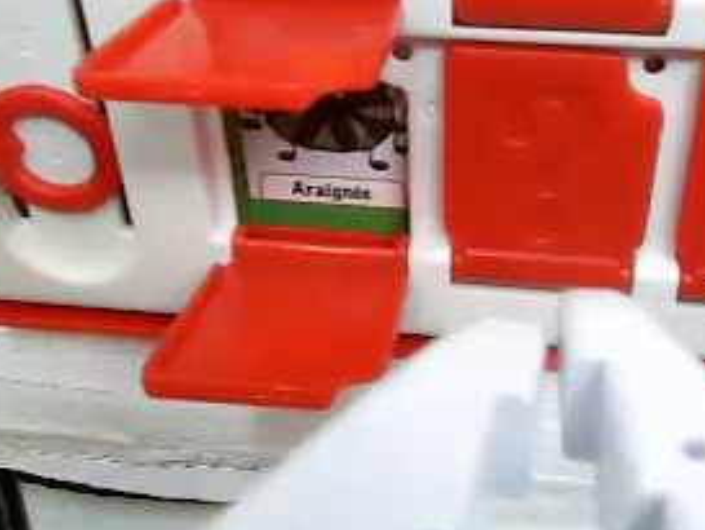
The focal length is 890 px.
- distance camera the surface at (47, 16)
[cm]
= 11.9
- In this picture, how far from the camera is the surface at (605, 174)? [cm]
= 11.4
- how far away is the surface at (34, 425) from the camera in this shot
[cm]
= 15.6
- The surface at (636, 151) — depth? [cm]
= 11.1
